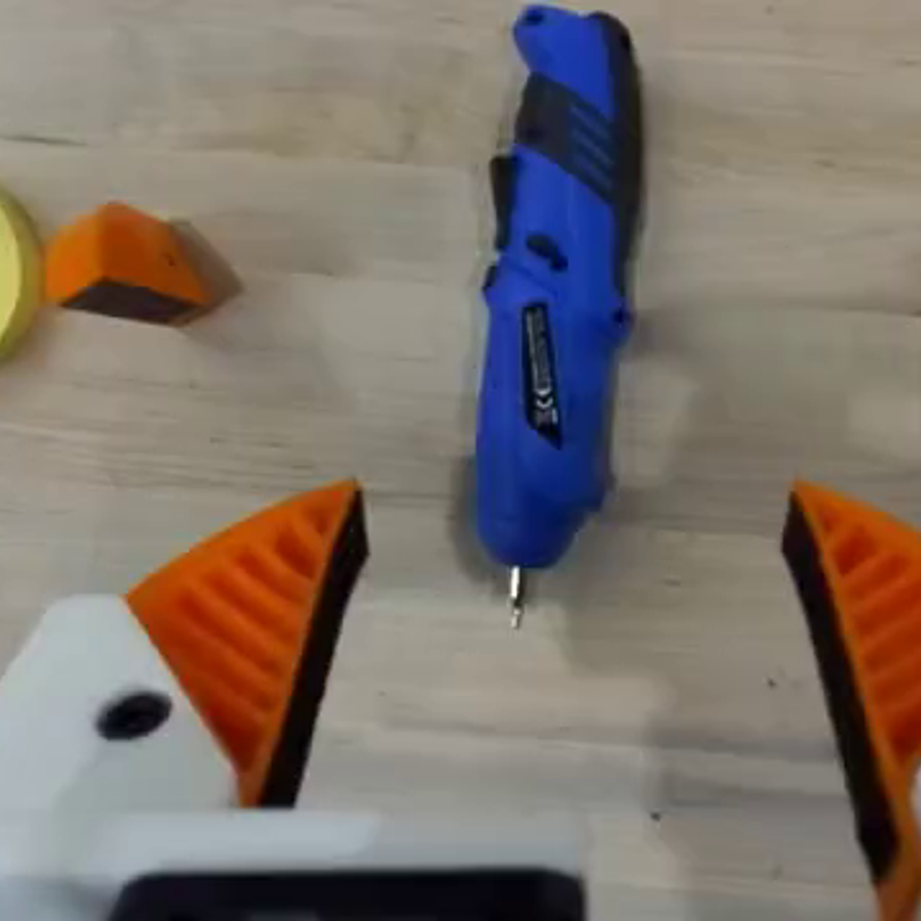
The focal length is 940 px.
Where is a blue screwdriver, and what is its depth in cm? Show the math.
Location: (569, 175)
Opposite edges: (490, 313), (630, 322)
Span in pixels = √((630 - 490)² + (322 - 313)²) = 140 px
Physical span ≈ 5.2 cm
Depth = focal length × physical span / span in pixels = 940 × 5.2 / 140 = 34.9 cm
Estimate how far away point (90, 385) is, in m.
0.38
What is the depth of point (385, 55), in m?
0.37
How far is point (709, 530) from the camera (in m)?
0.38
